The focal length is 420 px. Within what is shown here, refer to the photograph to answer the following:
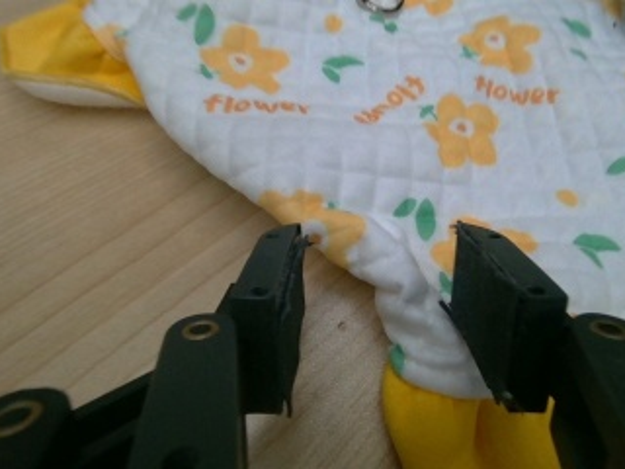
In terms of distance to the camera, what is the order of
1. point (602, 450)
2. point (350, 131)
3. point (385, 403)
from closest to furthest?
point (602, 450)
point (385, 403)
point (350, 131)

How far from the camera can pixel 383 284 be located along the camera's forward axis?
9.0cm

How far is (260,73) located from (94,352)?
9.9 centimetres

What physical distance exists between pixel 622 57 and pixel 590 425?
159 millimetres

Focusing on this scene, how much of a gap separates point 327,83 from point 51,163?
0.313 ft

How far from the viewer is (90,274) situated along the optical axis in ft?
0.407

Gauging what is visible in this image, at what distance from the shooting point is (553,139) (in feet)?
0.453

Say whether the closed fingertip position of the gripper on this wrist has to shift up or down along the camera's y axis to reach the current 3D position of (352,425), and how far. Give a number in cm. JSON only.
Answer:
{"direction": "down", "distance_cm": 4.1}

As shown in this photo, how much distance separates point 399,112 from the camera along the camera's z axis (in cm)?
14.1

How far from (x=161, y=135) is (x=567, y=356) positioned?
0.444 feet

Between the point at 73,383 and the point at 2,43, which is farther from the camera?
the point at 2,43

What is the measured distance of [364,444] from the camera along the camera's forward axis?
0.337 ft

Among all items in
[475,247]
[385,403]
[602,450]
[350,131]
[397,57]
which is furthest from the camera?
[397,57]

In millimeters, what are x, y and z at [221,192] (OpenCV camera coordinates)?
(-29, -13, 137)

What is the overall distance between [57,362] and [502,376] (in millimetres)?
108

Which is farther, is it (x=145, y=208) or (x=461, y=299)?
(x=145, y=208)

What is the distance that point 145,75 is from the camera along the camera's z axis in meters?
0.137

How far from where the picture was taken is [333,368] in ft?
0.365

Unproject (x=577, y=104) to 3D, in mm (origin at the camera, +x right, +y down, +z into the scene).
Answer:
(93, -46, 143)

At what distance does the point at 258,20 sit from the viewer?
152mm

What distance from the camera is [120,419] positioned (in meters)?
0.064

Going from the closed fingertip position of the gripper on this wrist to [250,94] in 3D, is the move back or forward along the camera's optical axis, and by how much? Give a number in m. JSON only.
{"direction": "forward", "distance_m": 0.026}

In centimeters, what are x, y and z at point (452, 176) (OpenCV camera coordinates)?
(4.2, -1.8, 12.6)

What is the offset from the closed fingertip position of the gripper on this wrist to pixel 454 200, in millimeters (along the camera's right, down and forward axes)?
(23, -16, 5)

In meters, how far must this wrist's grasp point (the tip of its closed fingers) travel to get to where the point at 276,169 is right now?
0.035

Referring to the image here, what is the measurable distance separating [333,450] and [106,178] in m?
0.107

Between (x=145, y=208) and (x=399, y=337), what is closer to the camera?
(x=399, y=337)
